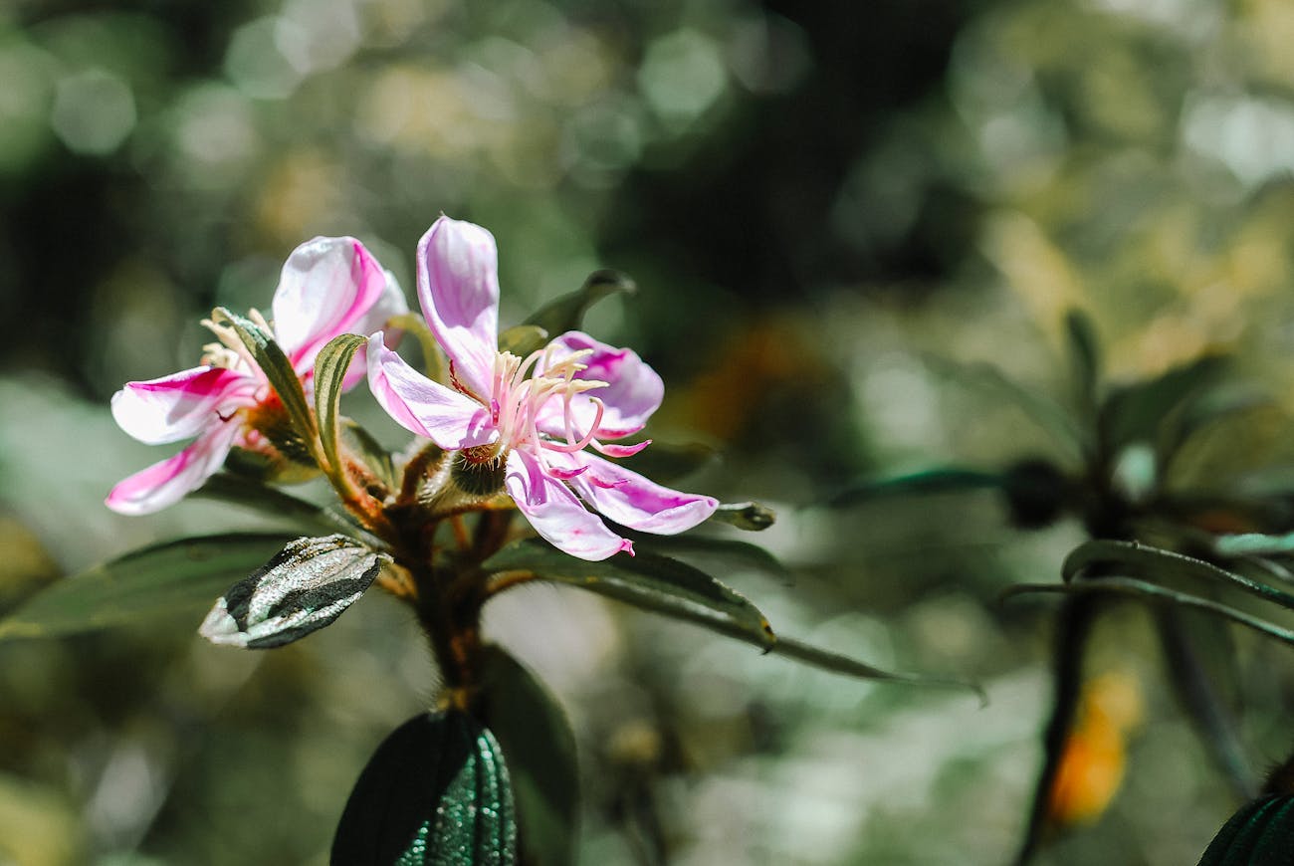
Q1. Could you work out the distance between the green leaf at pixel column 641, row 585 and point column 555, row 383, in m? Round it. Reply in plain English.
A1. Somewhere around 0.04 meters.

Q2. How far off is the pink-edged petal at pixel column 461, row 298 from the flower cluster at pixel column 465, row 413, in m? Round it. Reply in plain English.
A2. I'd say 0.02 meters.

Q3. Please report the distance between the lens and the flower cluster. [m] Round it. Reply in plain English.
A3. Around 0.26 meters.

Q4. What's the camera's distance to the green leaf at pixel column 641, row 585, in m? Round it. Reply in plain English.
A4. Approximately 0.25 meters.

